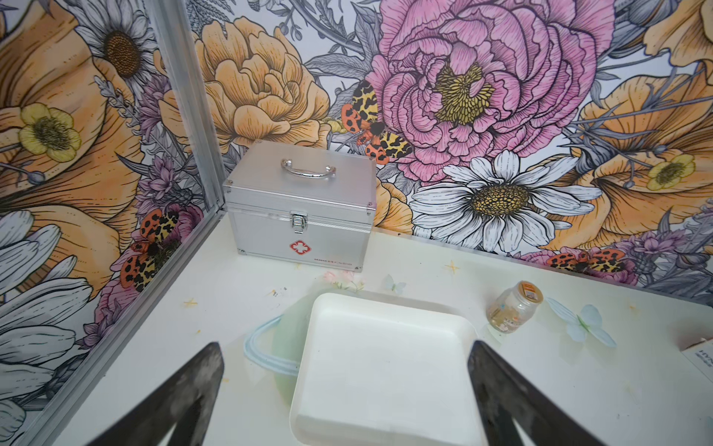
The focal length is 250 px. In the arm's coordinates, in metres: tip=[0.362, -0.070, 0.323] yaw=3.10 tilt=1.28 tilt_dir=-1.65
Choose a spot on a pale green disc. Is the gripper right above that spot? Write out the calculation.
Pale green disc: at (285, 339)
Going straight down, the gripper lands: below the picture
Error right in the picture ~ -0.070 m
Error up in the picture ~ 0.130 m
Picture right, in the arm's axes = (cos(yaw), sin(yaw)) = (cos(3.10), sin(3.10)) = (-0.999, 0.042)
Picture up, in the arm's axes = (-sin(yaw), cos(yaw)) = (-0.042, -0.999)
Move = error right * picture right + error up * picture up = -0.070 * (-0.999, 0.042) + 0.130 * (-0.042, -0.999) = (0.064, -0.133) m
Target = tip + move = (0.362, -0.070) + (0.064, -0.133) = (0.426, -0.203) m
Distance to move = sqrt(0.064**2 + (-0.133)**2) = 0.148 m
Lined up (within 0.02 m)? 0.148 >= 0.02, so no
